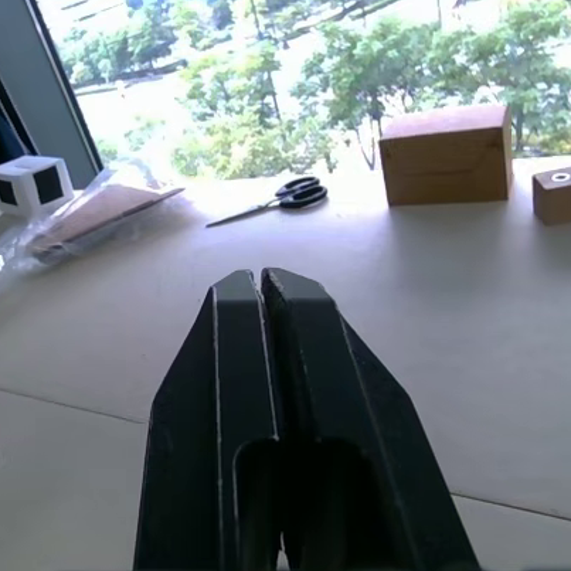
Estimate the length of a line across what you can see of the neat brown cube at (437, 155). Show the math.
Actual size ~ 9.6 cm
Opposite edges: (382, 158), (511, 152)
Apparent size = sqrt((511 - 382)**2 + (158 - 152)**2) = 129 px
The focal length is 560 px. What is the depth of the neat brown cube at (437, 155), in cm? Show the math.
Distance from the camera = focal length * actual size / apparent size = 560 * 9.6 / 129 = 41.7 cm
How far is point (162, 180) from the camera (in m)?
0.673
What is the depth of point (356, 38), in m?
1.140
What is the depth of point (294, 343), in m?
0.069
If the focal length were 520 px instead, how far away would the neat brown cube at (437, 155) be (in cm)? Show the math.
Distance from the camera = focal length * actual size / apparent size = 520 * 9.6 / 129 = 38.7 cm
